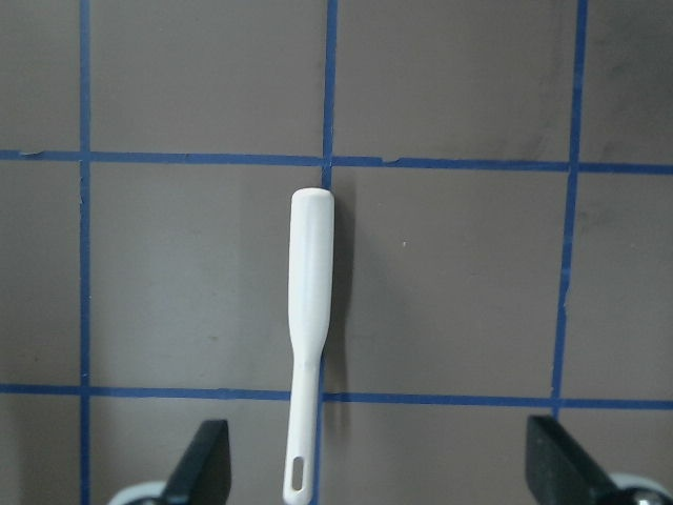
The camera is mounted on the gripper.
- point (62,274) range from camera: 491 mm
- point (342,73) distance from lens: 476 mm
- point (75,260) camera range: 490 mm
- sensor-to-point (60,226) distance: 486 mm
